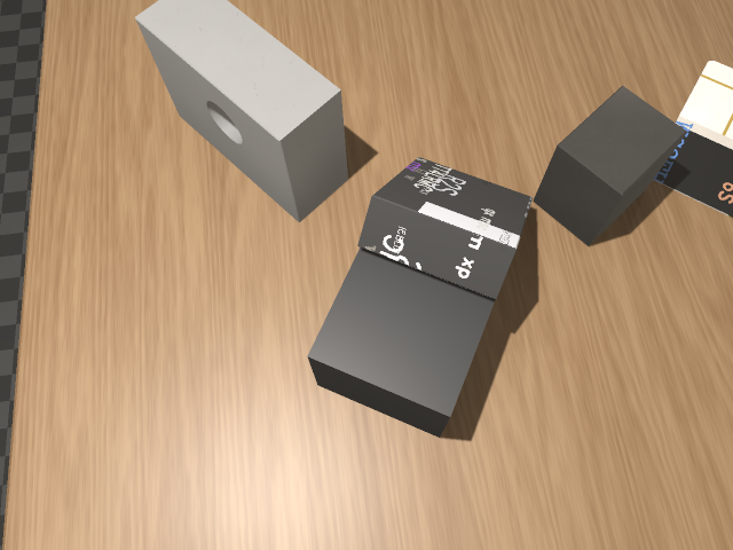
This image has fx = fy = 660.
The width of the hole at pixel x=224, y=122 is 23 millimeters.
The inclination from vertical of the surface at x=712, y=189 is 90 deg.
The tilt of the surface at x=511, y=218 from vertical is 47 deg.
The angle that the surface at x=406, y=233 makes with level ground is 47 deg.
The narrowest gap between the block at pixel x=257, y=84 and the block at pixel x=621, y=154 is 92 millimeters.
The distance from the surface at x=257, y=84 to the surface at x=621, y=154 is 154 millimeters.
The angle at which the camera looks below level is 67 deg.
